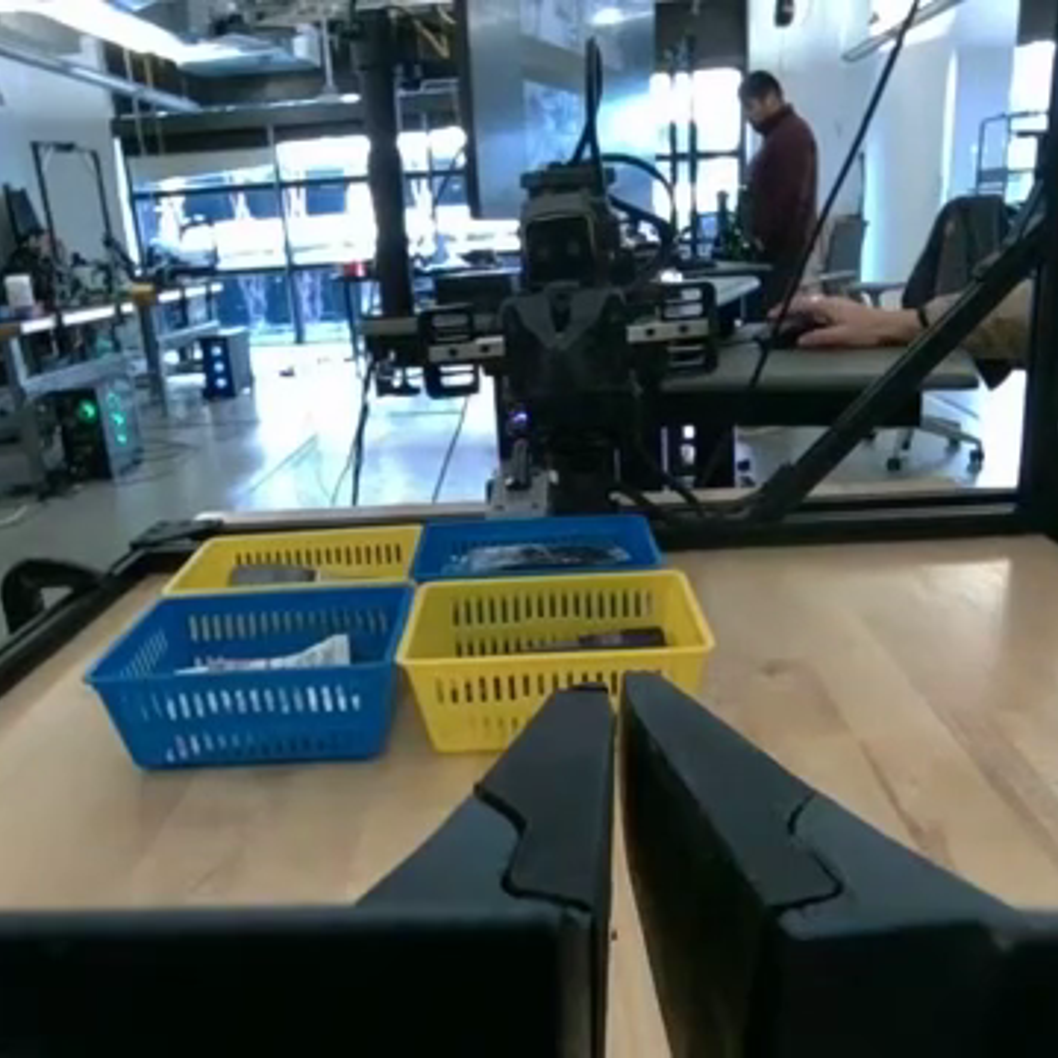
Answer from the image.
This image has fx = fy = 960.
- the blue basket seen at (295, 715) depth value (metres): 0.471
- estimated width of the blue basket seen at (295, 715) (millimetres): 147
